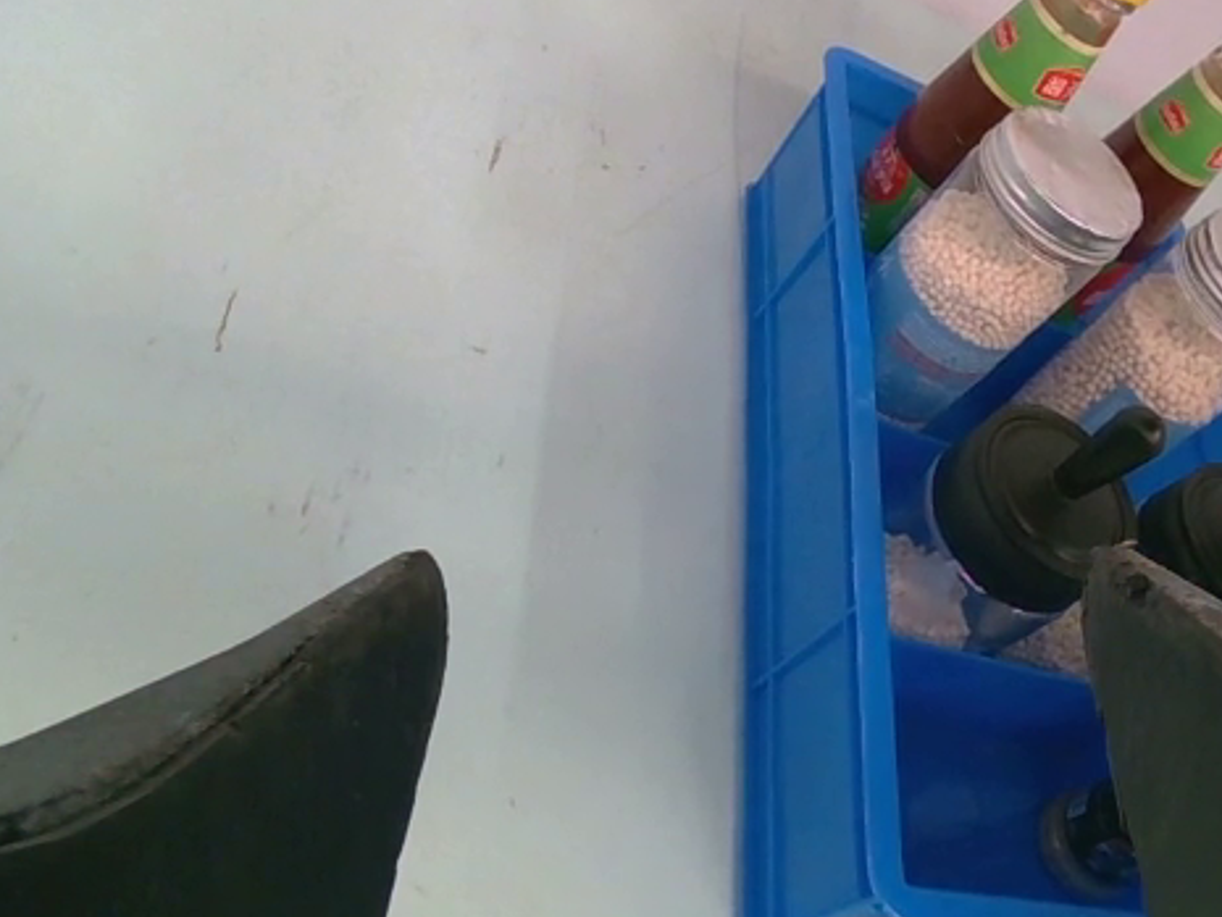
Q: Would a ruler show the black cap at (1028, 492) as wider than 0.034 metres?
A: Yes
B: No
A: A
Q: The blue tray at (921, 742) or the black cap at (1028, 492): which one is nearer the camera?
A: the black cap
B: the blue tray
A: A
